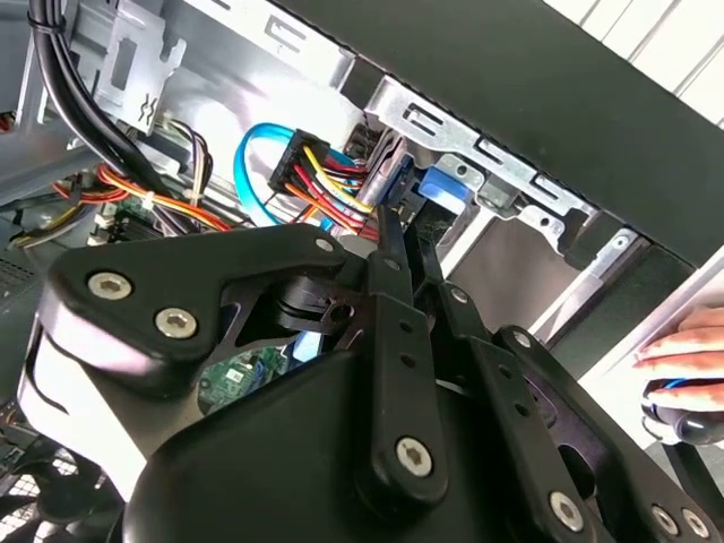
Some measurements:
The surface at column 556, row 187 and the surface at column 348, row 27 sit about 8.0 cm from each other.
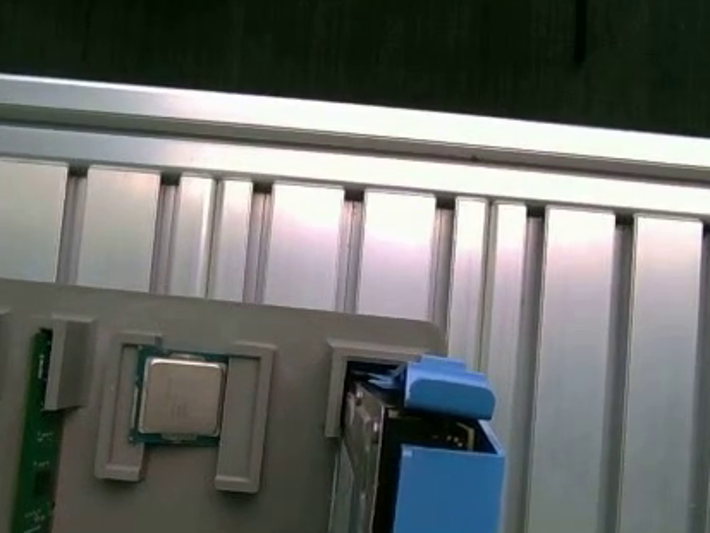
The surface at column 526, row 220 and the surface at column 324, row 380 sit about 11.3 cm from each other.
